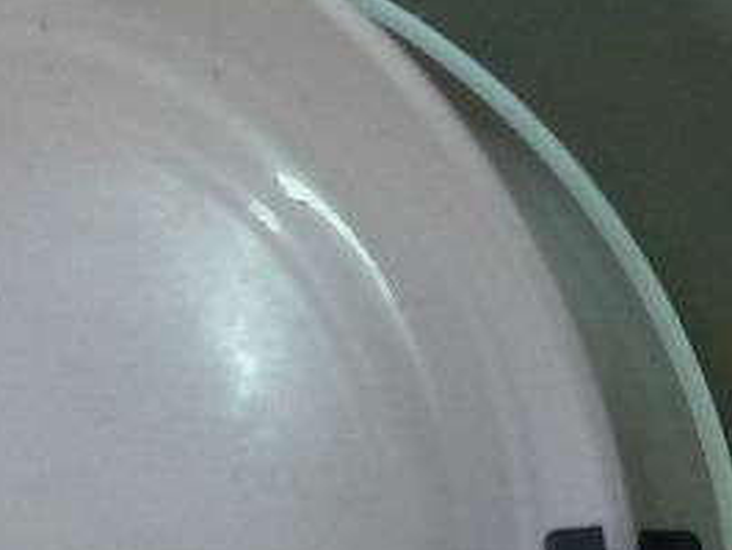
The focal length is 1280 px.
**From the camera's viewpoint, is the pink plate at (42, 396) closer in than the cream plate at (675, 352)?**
no

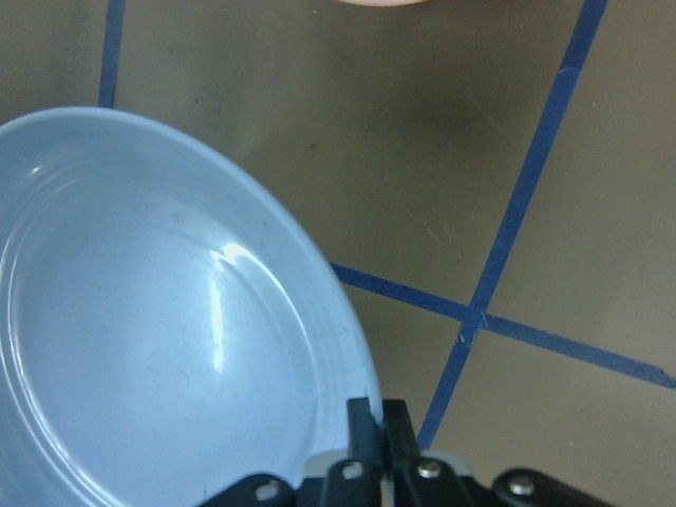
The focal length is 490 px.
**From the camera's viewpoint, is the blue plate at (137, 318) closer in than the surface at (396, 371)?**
yes

